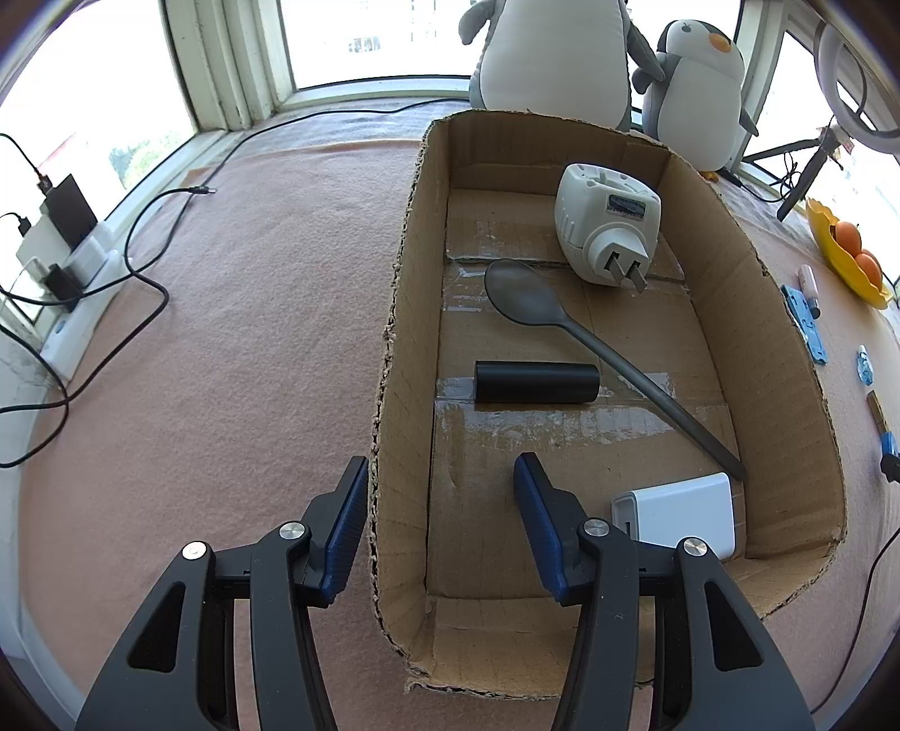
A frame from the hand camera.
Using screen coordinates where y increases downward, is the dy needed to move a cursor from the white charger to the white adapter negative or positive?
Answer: negative
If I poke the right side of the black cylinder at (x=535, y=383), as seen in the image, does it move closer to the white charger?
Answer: no
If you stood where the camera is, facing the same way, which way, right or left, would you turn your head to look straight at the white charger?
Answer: right
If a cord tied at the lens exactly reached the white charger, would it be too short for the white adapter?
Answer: yes
